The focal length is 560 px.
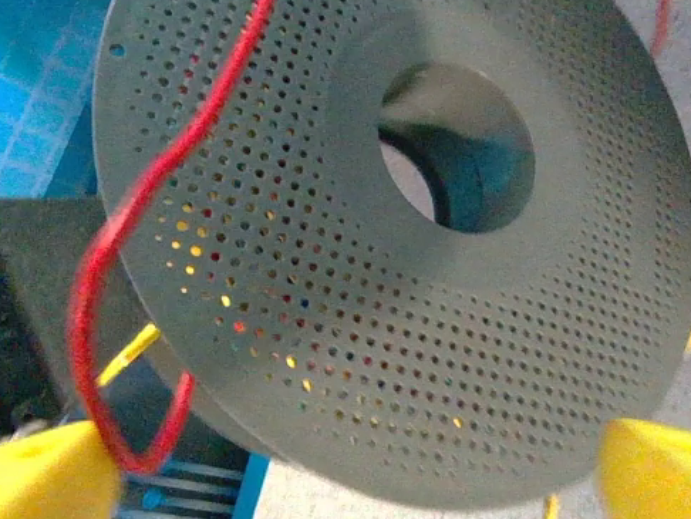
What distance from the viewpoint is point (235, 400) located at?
0.125 m

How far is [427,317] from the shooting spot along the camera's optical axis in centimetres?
14.2

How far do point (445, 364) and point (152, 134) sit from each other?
9.0cm

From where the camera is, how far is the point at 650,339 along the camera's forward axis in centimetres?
16.3

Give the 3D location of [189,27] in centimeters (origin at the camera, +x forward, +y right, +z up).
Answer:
(13.4, -3.8, 5.6)

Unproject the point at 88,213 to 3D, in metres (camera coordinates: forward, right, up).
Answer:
(0.154, -0.071, 0.013)

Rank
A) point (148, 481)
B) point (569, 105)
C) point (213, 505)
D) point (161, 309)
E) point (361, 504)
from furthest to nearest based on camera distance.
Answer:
1. point (213, 505)
2. point (148, 481)
3. point (361, 504)
4. point (569, 105)
5. point (161, 309)

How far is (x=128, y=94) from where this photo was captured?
0.126 meters

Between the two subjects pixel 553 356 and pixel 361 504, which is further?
pixel 361 504

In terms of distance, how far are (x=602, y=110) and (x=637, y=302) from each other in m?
0.062

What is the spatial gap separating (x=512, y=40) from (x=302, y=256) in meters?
0.097

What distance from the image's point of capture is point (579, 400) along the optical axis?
0.151 metres

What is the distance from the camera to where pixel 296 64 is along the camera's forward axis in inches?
5.58

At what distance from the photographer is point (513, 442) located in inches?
5.60

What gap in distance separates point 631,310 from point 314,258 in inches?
3.81

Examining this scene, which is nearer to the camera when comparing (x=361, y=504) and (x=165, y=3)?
(x=165, y=3)

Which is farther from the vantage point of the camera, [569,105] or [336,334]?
[569,105]

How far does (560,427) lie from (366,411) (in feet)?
0.182

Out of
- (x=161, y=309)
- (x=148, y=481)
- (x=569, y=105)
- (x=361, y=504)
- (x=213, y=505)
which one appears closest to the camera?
(x=161, y=309)

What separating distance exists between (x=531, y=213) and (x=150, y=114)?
105mm

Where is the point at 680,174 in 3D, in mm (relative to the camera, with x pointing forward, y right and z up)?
(184, 112, 29)

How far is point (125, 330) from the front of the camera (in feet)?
0.497

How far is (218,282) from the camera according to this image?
0.128 m
